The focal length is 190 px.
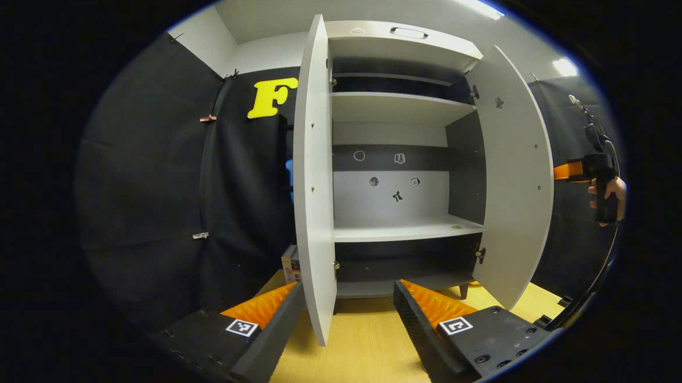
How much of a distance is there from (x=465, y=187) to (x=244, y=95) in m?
1.260

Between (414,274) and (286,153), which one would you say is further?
(286,153)

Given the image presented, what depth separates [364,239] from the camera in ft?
1.528

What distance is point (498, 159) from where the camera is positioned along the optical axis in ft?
1.241

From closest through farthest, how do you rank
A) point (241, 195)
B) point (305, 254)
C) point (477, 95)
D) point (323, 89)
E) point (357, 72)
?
1. point (305, 254)
2. point (323, 89)
3. point (477, 95)
4. point (357, 72)
5. point (241, 195)

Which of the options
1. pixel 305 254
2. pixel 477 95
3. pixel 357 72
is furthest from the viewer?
pixel 357 72

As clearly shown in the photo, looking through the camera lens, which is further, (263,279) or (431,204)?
(263,279)

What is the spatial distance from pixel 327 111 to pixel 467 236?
63.8 centimetres

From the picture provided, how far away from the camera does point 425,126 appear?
70.5cm

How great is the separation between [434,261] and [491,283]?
30.4 cm

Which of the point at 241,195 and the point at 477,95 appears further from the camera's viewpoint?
the point at 241,195

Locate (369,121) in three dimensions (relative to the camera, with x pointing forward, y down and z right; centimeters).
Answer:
(69.9, -32.6, 11.6)

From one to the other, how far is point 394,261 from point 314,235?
56.9 centimetres

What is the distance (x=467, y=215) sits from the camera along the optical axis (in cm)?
55.9

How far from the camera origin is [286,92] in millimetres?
909

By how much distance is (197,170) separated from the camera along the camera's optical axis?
29.11 inches

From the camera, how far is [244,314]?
0.081m

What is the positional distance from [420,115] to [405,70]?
8.20 inches

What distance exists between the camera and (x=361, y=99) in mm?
504

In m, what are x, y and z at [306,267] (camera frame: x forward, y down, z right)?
(0.210, 0.107, -0.044)

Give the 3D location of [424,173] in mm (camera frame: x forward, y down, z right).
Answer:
(712, -86, 345)

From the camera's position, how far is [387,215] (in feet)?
2.377

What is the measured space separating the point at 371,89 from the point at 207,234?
113.6 centimetres
